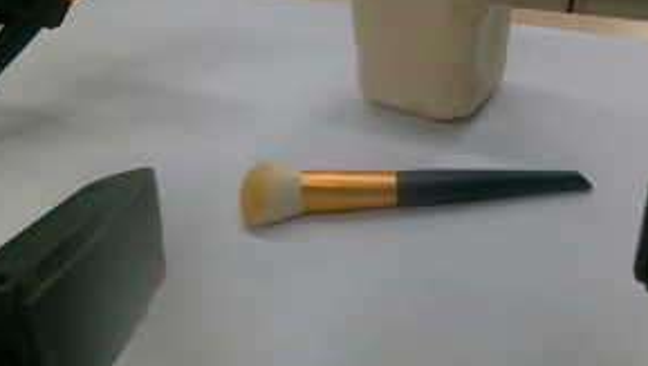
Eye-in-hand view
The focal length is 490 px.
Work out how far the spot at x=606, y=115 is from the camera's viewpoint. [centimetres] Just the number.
28.3
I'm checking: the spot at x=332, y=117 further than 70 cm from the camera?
No
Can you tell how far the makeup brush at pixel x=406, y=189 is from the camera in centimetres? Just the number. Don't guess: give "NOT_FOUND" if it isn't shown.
23.5
